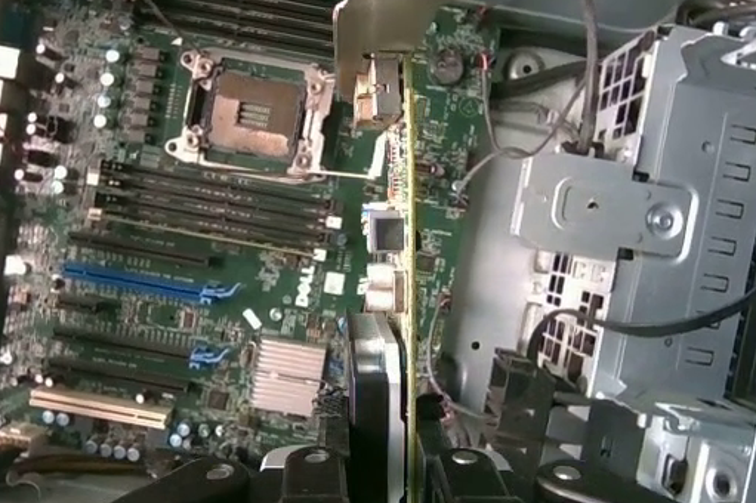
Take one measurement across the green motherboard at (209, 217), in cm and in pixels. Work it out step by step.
Real span ≈ 28.1 cm
Endpoints: (19, 185), (455, 259)
Apparent span = √((455 − 19)² + (259 − 185)²) = 442 px
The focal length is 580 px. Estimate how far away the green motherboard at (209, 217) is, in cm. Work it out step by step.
Distance = focal length × real span ÷ apparent span = 580 × 28.1 ÷ 442 = 36.9 cm
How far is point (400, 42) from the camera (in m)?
0.130
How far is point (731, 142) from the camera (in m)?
0.290
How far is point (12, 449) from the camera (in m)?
0.329
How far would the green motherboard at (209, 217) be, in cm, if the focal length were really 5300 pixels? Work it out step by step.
Distance = focal length × real span ÷ apparent span = 5300 × 28.1 ÷ 442 = 336.9 cm
